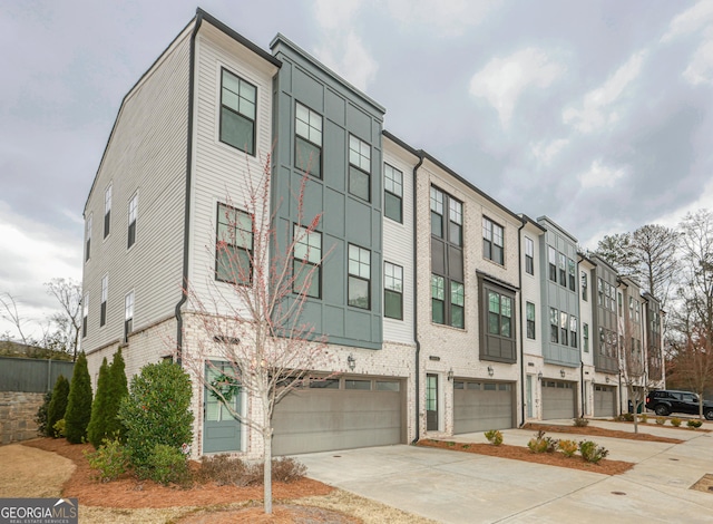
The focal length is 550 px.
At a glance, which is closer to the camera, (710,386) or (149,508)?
(149,508)

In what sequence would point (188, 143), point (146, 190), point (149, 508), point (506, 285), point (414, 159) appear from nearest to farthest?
point (149, 508)
point (188, 143)
point (146, 190)
point (414, 159)
point (506, 285)

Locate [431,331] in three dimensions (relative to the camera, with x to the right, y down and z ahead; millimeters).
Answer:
(2554, 2365, 18797)

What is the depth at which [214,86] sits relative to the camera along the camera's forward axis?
1285 centimetres

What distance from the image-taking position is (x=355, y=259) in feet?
51.6

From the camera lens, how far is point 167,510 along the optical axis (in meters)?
7.92

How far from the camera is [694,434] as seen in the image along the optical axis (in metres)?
23.8

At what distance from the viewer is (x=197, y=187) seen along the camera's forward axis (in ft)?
40.0

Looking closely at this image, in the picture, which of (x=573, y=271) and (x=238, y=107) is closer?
(x=238, y=107)

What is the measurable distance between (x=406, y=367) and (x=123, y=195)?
10.6m

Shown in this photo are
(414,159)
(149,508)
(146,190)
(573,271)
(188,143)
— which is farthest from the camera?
(573,271)

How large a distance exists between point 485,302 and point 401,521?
15.0m

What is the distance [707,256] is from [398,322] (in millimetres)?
46799

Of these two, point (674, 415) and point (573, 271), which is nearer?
point (573, 271)

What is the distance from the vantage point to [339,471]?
11.8 meters

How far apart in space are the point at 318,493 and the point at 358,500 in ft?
2.54

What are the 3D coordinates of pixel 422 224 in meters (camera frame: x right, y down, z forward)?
(2.29, -1.29, 19.16)

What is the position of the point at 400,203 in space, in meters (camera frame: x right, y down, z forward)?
(1.46, -1.94, 18.33)

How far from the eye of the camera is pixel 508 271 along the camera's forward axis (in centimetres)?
2464

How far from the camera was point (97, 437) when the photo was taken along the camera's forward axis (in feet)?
43.3

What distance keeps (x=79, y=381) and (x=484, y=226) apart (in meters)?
16.1

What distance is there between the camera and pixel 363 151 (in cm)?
1656

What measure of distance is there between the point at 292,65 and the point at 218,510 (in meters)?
10.8
